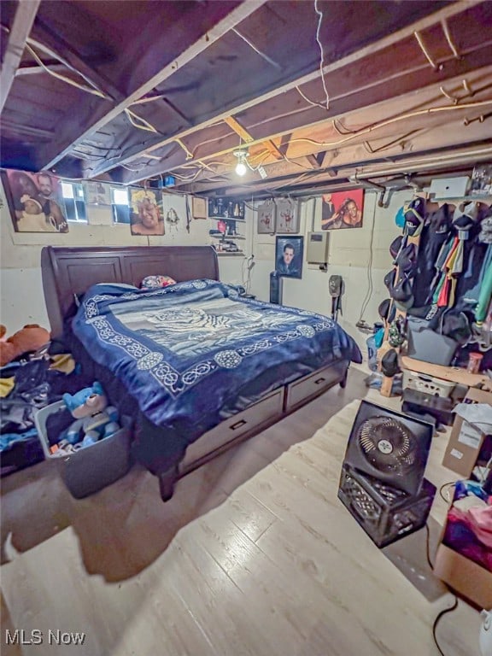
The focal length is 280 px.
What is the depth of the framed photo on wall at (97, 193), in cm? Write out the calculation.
Edges: (84, 195), (111, 195)
Actual size ≈ 29.7 cm
Size in pixels = 111 - 84 = 27 px
Distance from the camera = focal length * actual size / size in pixels = 280 * 29.7 / 27 = 308.0 cm
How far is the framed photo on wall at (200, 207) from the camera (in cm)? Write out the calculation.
Edges: (199, 197), (199, 219)
Actual size ≈ 32.9 cm
Size in pixels = 219 - 197 = 22 px
Distance from the camera = focal length * actual size / size in pixels = 280 * 32.9 / 22 = 418.7 cm
